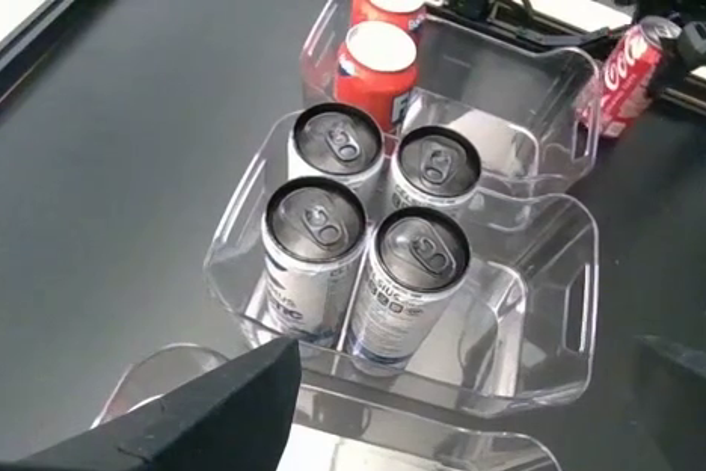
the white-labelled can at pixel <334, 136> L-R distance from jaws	6 centimetres to the left
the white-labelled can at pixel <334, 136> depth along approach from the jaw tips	20 centimetres
